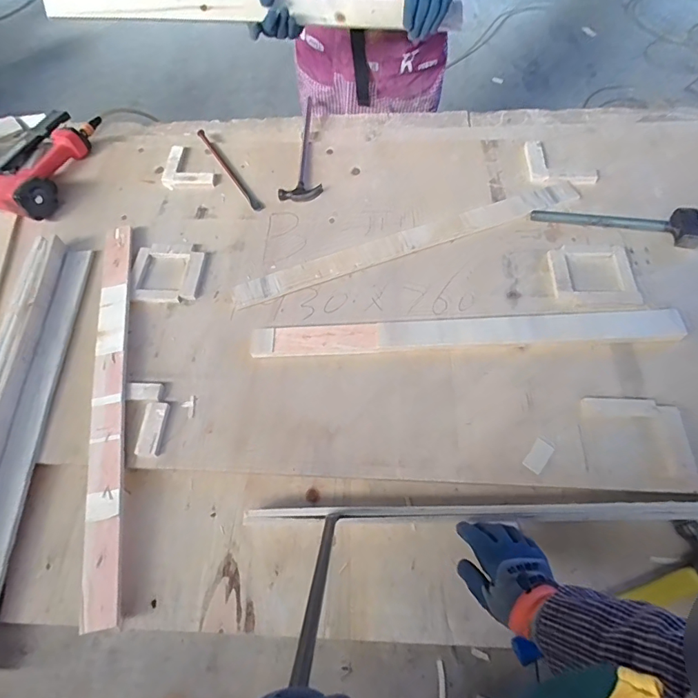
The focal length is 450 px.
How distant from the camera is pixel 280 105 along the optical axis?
2317mm

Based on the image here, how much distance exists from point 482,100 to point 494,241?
1800 millimetres

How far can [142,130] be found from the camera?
1.15m

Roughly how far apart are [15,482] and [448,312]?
790 mm

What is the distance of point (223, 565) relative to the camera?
68.6 cm

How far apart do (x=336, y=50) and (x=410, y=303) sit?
0.65 m

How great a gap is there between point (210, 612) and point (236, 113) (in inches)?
94.32

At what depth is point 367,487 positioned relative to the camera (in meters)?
0.73

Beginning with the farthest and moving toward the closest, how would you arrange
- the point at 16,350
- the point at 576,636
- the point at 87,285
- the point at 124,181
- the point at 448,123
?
the point at 448,123 > the point at 124,181 > the point at 87,285 > the point at 16,350 > the point at 576,636

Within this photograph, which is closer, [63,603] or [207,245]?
[63,603]

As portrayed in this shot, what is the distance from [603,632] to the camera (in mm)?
424

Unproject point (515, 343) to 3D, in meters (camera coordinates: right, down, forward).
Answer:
(0.298, -0.010, 0.797)

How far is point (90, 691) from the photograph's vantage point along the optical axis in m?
0.62

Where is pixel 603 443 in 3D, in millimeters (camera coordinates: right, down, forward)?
(406, 150, 709)

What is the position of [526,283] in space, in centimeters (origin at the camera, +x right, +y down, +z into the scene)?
(34.4, -12.6, 86.3)

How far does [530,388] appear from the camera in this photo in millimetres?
747

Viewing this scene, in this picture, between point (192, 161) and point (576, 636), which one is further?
point (192, 161)

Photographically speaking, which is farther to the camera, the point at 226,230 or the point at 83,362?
the point at 226,230

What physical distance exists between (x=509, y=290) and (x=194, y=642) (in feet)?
2.60

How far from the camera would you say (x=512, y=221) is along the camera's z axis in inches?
36.85

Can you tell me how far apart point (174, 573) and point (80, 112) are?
2.55 meters

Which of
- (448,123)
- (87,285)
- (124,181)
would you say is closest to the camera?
(87,285)

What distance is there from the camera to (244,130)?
1153 millimetres
